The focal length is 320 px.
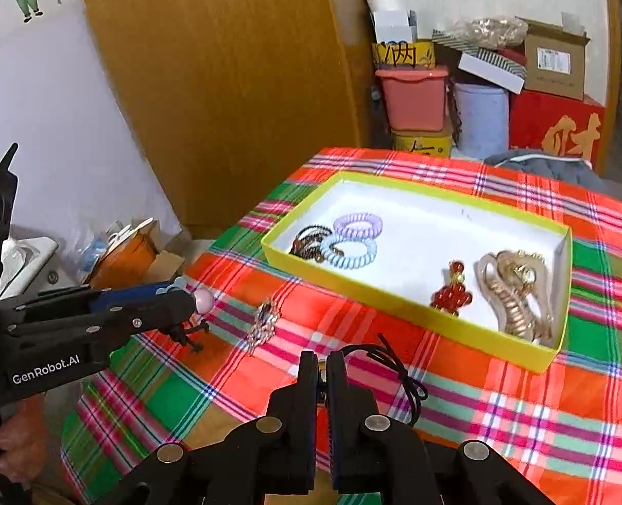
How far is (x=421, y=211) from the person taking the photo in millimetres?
342

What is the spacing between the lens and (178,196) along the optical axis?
117.2cm

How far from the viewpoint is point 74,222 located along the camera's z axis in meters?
0.851

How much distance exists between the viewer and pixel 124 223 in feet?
3.443

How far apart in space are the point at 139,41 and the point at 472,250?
104.1 centimetres

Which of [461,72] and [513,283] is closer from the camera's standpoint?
[513,283]

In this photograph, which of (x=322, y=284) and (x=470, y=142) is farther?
(x=470, y=142)

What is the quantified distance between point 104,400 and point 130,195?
1015 mm

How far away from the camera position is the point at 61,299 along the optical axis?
0.497ft

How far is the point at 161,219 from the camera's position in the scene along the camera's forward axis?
3.955 feet

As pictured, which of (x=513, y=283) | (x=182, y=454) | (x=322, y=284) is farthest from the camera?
(x=322, y=284)

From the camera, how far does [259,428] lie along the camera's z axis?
0.227 ft

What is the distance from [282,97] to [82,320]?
30.53 inches

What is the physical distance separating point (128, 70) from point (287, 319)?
102.9 cm

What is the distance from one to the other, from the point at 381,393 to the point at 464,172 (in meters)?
0.322

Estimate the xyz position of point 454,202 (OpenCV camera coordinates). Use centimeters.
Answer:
(15.3, -5.6, 31.3)

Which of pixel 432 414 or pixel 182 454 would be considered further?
pixel 432 414

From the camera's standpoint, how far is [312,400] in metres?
0.085

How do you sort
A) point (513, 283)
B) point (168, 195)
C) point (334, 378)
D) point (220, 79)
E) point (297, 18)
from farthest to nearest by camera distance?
point (168, 195) > point (220, 79) > point (297, 18) > point (513, 283) > point (334, 378)

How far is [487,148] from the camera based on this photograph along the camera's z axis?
0.908 meters

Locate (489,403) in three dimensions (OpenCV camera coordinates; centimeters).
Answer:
(12.3, 10.1, 17.5)

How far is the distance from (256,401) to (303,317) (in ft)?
0.275

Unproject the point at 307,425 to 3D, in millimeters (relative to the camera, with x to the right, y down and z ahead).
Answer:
(-1, 45, 74)
